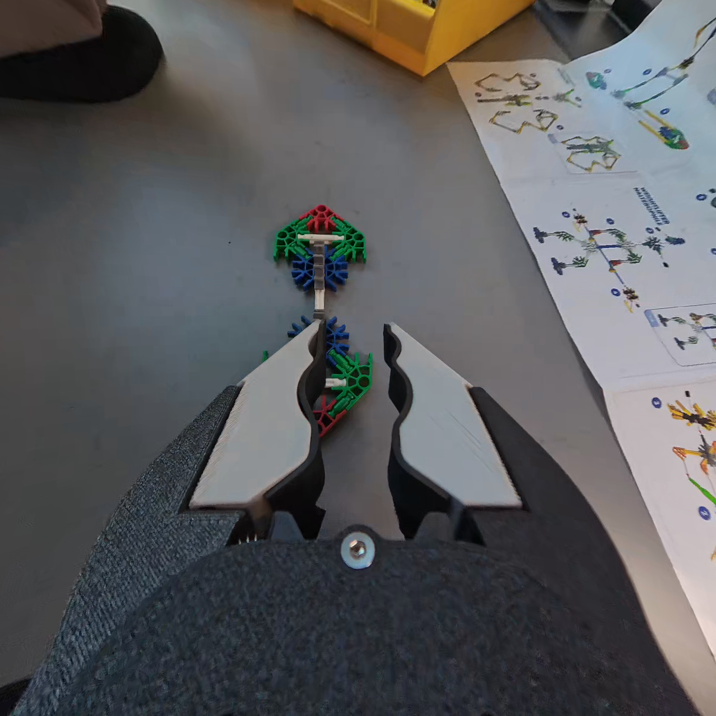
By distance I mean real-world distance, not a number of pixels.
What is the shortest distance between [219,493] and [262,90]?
0.362m

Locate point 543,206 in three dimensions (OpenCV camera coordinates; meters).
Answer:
(0.156, -0.128, 0.253)

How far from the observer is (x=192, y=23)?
0.318 m

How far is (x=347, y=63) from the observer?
31.2 centimetres

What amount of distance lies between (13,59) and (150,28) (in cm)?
12.0

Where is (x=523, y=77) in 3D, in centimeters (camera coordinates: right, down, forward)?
(17.9, -30.4, 32.6)

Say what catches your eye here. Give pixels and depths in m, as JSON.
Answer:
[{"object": "grey table", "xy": [155, 232], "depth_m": 0.211}, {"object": "toy model", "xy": [322, 267], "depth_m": 0.198}]

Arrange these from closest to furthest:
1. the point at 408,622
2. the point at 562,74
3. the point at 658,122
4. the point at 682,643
1. the point at 408,622
2. the point at 682,643
3. the point at 658,122
4. the point at 562,74

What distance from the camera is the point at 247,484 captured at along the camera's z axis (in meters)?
0.066

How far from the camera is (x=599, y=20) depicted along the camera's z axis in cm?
39.9

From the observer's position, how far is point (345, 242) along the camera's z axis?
0.697ft

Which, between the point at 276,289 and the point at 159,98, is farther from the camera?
the point at 159,98

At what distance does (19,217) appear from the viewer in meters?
0.206

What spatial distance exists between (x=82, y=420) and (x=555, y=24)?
0.650 meters

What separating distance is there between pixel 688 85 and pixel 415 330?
0.373 m

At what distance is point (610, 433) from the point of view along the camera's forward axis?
0.594ft

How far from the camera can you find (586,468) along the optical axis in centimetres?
17.2

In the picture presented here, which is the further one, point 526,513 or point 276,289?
point 276,289
